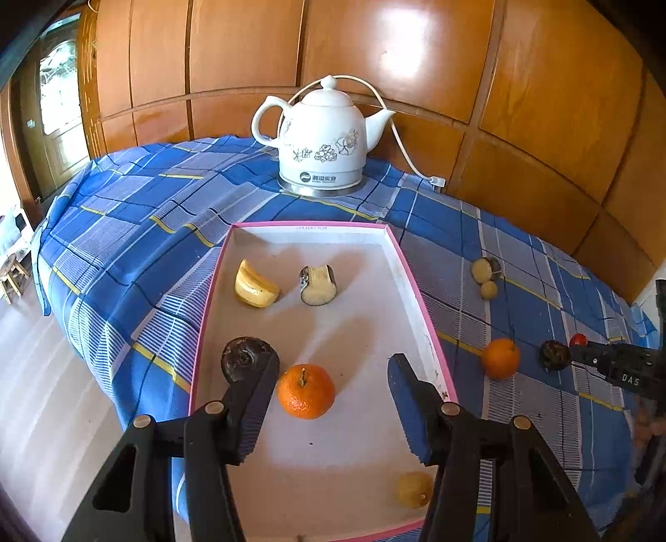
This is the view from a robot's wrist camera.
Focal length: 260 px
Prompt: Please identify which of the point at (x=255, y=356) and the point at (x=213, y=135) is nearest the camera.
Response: the point at (x=255, y=356)

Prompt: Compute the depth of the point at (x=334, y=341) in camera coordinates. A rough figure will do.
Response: 22 cm

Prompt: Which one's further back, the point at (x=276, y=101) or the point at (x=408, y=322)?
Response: the point at (x=276, y=101)

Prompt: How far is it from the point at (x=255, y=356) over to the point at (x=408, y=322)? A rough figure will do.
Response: 15 cm

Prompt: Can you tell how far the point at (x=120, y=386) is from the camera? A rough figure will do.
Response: 16 cm

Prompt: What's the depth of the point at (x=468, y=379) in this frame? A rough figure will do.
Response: 21 cm

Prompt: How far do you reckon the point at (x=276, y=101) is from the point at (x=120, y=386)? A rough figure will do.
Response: 44 cm

